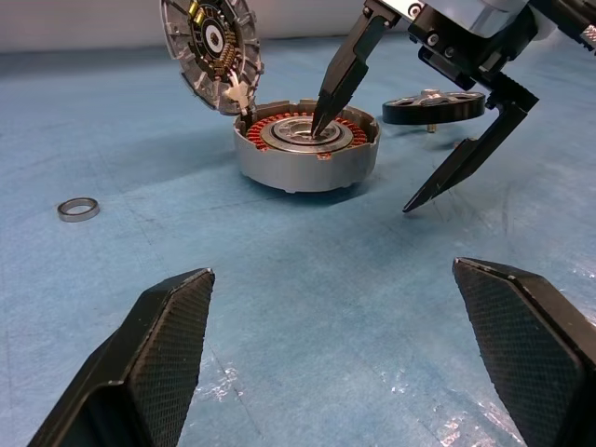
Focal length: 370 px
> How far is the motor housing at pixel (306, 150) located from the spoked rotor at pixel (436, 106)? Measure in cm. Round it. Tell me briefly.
I get 14 centimeters.
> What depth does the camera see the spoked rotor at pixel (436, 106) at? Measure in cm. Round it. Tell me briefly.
The camera is 28 centimeters from the spoked rotor at pixel (436, 106).
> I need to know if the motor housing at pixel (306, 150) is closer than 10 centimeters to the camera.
no
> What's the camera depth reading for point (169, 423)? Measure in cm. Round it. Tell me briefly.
Maybe 7 centimeters.
